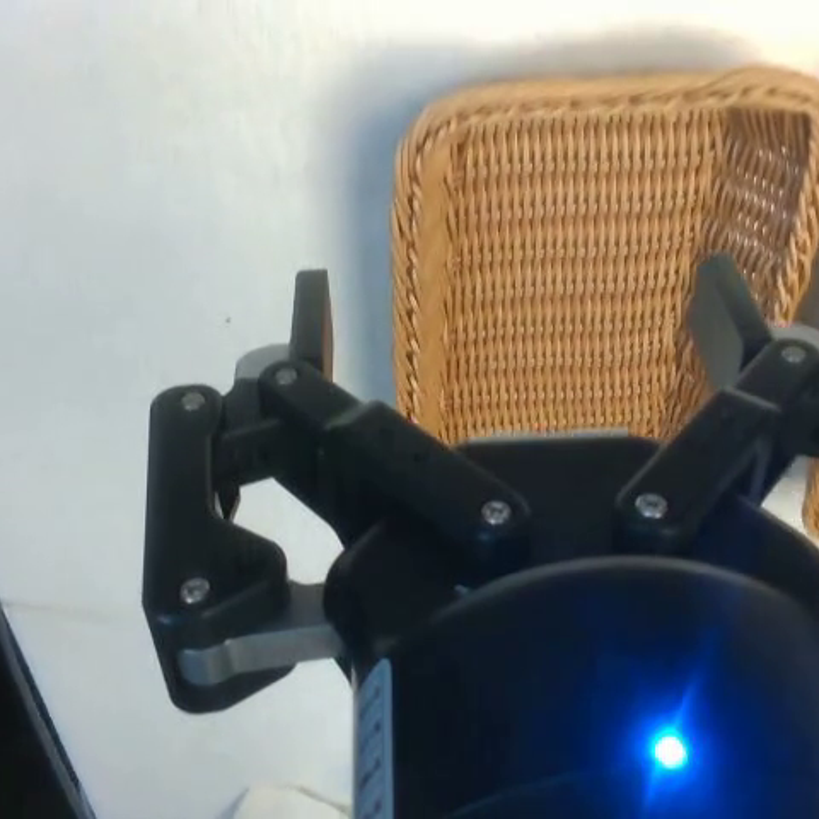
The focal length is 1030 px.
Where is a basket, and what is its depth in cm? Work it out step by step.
Position in the image: (562, 205)
Edge pixels: (393, 259), (815, 249)
Apparent size = sqrt((815 - 393)^2 + (259 - 249)^2) = 422 px
True size ≈ 19.8 cm
Distance = focal length * true size / apparent size = 1030 * 19.8 / 422 = 48.3 cm
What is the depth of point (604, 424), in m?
0.62
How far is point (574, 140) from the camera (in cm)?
49.9
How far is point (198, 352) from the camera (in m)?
0.58
